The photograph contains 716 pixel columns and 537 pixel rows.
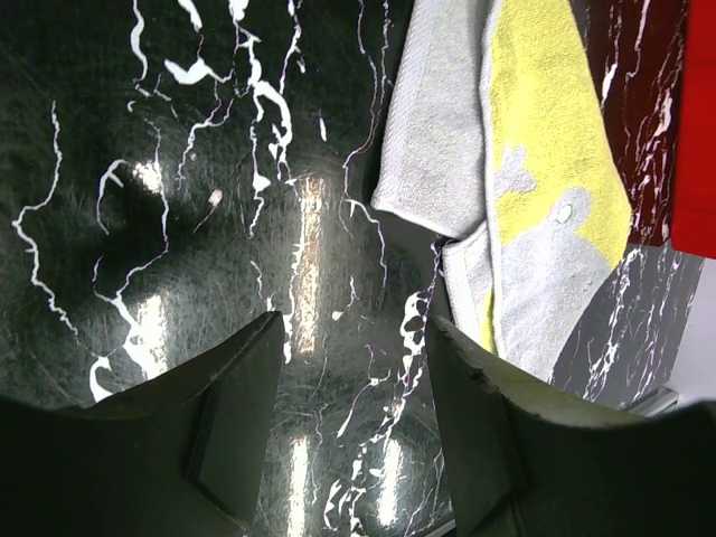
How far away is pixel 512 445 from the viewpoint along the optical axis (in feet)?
0.22

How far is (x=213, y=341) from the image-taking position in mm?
197

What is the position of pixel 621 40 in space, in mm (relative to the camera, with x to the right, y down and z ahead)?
(205, -181, 337)

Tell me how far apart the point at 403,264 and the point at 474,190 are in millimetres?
65

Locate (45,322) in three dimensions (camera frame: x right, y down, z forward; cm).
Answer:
(-11.3, 1.8, 15.6)

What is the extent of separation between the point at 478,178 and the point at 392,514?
24.3cm

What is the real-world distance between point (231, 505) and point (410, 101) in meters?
0.20

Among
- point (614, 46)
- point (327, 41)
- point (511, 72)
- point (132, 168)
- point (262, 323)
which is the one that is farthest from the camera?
point (614, 46)

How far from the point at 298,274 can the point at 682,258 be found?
561 mm

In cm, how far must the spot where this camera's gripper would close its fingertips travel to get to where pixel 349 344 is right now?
10.0

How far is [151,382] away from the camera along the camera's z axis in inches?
3.43

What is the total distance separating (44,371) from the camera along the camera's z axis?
0.523ft

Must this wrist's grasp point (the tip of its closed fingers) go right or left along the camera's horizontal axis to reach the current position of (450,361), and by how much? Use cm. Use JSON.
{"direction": "right", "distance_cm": 2.5}

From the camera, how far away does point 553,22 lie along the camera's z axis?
0.27 m

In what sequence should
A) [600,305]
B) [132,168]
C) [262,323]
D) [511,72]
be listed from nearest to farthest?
[262,323] → [132,168] → [511,72] → [600,305]

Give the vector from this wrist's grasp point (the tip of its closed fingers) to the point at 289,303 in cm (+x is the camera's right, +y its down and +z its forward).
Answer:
(-3.3, -0.4, 6.6)

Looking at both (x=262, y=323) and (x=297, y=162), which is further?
(x=297, y=162)

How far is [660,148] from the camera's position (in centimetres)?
42.8

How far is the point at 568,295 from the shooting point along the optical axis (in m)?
0.35

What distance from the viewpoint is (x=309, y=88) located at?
194 mm

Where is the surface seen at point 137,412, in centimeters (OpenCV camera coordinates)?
(-3.4, 2.1, 6.6)

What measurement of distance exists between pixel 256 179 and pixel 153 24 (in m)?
0.07

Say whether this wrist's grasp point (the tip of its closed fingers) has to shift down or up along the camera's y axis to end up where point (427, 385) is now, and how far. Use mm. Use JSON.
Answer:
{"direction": "down", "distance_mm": 58}

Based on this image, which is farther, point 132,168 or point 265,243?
point 265,243

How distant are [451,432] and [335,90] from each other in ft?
0.52

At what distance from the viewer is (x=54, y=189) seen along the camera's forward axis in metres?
0.15

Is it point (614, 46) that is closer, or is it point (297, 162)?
point (297, 162)
